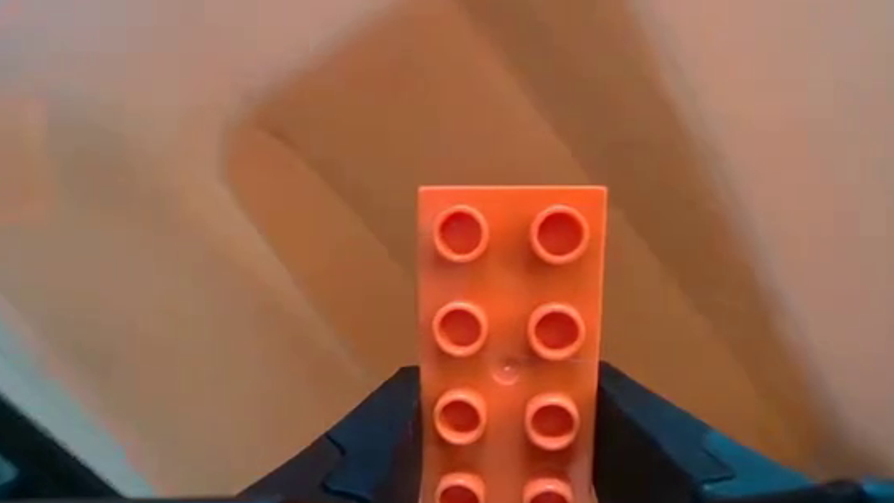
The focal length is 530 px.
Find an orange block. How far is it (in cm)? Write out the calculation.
Location: (511, 238)
Endpoints: (422, 354), (597, 361)
Apparent span = sqrt((597 - 422)**2 + (361 - 354)**2) = 175 px
Actual span ~ 3.0 cm
Distance from the camera = focal length * actual span / apparent span = 530 * 3.0 / 175 = 9.1 cm
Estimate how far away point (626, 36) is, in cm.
12.1
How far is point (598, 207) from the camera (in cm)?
8.6
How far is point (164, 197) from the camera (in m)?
0.144
